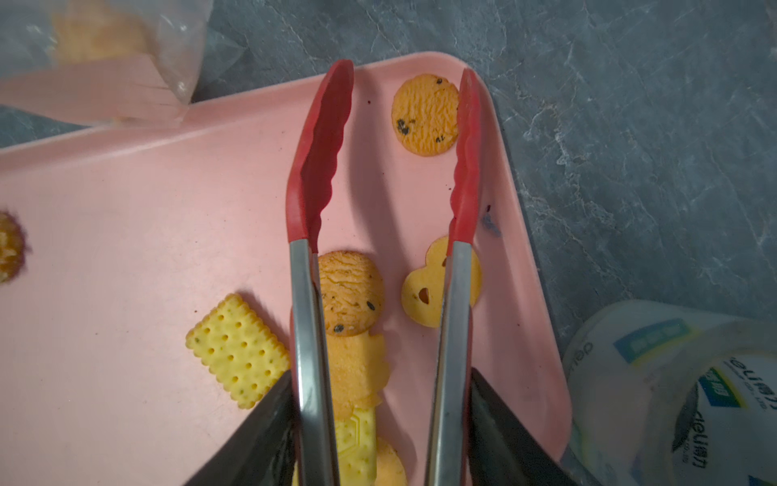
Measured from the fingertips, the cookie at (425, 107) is 0.133 metres away.
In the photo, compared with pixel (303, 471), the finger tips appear higher.
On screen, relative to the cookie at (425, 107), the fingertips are lower.
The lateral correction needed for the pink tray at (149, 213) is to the left.
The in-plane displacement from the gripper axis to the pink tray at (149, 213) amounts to 0.125 metres to the left and 0.033 metres up.
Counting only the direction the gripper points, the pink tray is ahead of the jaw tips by 0.071 metres.
